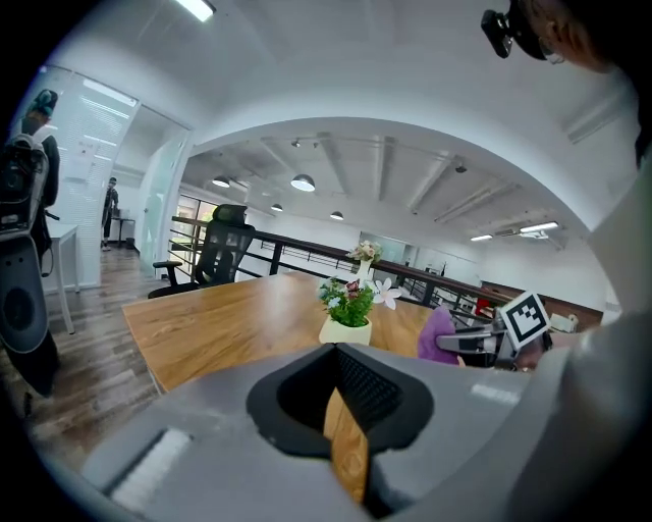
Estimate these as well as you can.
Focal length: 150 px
Check if the surface at (x=391, y=136) is closer to camera than the surface at (x=447, y=344). Return a boolean.
Answer:
false
Is it the surface at (x=423, y=350) or the surface at (x=341, y=121) that's closer to the camera? Use a full sentence.
Answer:
Of the surface at (x=423, y=350) and the surface at (x=341, y=121), the shallower in depth is the surface at (x=423, y=350).
What's the distance from my viewpoint to the surface at (x=200, y=272)? Use a full sentence.
Answer:
Seen from the camera, the surface at (x=200, y=272) lies at a depth of 1.065 m.
If I'm looking through this camera, how far away is the surface at (x=259, y=296)? Use a full sentence.
Answer:
The camera's distance to the surface at (x=259, y=296) comes out to 0.543 m.
How far does the camera sit from the surface at (x=459, y=350)? Use a full sentence.
Answer:
Seen from the camera, the surface at (x=459, y=350) lies at a depth of 0.197 m.
